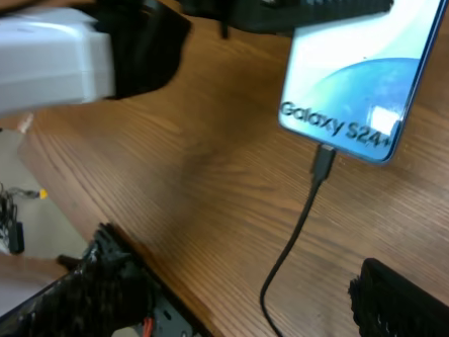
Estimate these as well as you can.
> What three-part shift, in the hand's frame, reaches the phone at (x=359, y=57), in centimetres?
6.2 centimeters to the right, then 4.6 centimeters up, then 10.7 centimeters forward
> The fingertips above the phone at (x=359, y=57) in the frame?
no
